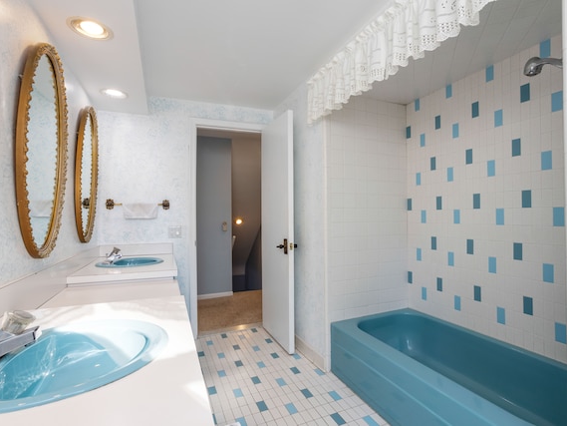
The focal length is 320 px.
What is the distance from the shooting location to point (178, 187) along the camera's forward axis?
9.68 feet

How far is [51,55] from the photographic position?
1.43 meters

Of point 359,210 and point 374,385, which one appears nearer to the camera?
point 374,385

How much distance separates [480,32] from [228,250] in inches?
149

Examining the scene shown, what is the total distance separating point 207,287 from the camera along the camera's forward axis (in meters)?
4.46

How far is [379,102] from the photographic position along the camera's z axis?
2.56m

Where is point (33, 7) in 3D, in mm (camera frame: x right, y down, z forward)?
(-1039, -855, 1361)

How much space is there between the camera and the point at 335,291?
7.69 feet

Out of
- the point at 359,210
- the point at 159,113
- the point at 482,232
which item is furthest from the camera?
the point at 159,113

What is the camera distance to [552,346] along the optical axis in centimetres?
168

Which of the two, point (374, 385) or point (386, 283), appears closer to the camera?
point (374, 385)

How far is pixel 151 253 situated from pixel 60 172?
1312mm

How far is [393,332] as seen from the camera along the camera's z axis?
8.14 ft

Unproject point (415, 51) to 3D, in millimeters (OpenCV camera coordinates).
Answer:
(594, -727, 1397)

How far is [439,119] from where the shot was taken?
93.1 inches

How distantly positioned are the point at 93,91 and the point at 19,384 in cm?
211

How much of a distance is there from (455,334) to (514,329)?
0.38 meters

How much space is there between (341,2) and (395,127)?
4.22 ft

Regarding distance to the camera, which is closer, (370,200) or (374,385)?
(374,385)

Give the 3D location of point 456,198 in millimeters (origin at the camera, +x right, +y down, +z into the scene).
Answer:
(1262, -109, 2242)

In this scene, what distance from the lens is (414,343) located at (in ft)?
8.02

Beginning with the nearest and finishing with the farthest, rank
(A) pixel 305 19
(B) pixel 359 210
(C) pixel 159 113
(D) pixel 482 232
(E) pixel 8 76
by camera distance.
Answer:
(E) pixel 8 76, (A) pixel 305 19, (D) pixel 482 232, (B) pixel 359 210, (C) pixel 159 113

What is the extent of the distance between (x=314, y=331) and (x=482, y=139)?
184 centimetres
